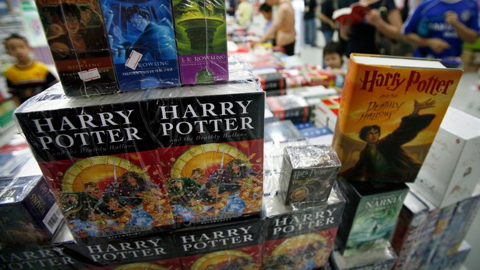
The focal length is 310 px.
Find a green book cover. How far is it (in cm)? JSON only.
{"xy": [374, 221], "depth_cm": 56.0}
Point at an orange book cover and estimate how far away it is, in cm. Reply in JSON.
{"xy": [390, 116], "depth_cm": 48.6}
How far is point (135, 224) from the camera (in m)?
0.461
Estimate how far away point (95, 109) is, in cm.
37.3
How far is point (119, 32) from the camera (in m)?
0.369
